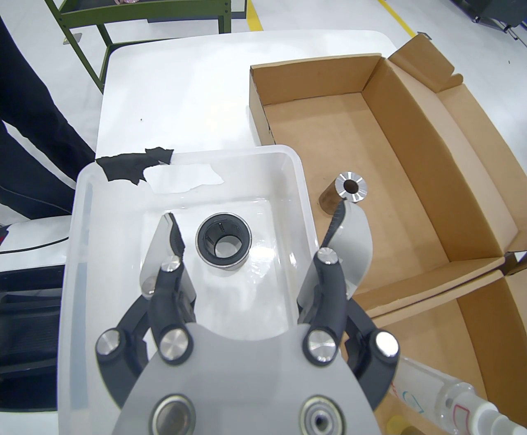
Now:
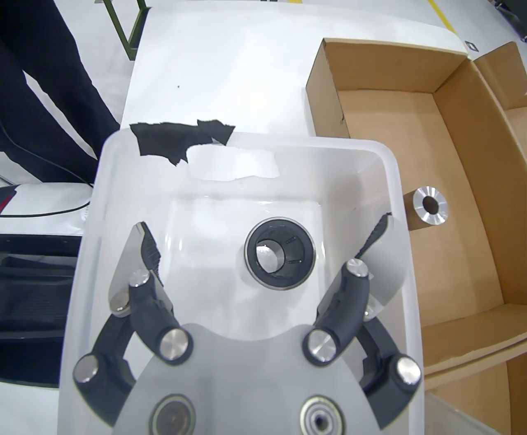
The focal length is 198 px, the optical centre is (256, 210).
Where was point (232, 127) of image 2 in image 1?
[171, 150]
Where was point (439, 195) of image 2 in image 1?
[358, 178]
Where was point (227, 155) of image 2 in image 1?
[174, 171]
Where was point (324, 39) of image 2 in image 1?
[251, 66]
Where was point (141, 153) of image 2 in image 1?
[109, 179]
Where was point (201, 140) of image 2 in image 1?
[151, 163]
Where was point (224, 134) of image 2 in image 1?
[166, 156]
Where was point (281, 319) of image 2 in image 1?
[246, 300]
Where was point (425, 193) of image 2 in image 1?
[345, 178]
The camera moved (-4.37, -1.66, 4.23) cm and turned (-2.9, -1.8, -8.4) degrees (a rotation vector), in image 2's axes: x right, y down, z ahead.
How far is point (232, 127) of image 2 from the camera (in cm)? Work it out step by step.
In image 1: (171, 150)
Lens distortion: small
Without the rotation = (171, 150) rotated by (2.9, 1.8, 8.4) degrees = (187, 128)
Shift in x = 187 - 232 = -45 px
Pixels from centre = 187 - 256 = -69 px
Depth = (focal length × move right - pixels from centre × move ahead) / shift = (198 × (-4.37) - (-69) × 4.23) / (-45) = (-865.26 - (-291.87)) / (-45) = -573.39 / (-45) = 12.7 cm
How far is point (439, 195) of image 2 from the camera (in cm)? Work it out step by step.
In image 1: (358, 178)
Lens distortion: too large to triangulate
Estimated depth ≈ 17.5 cm
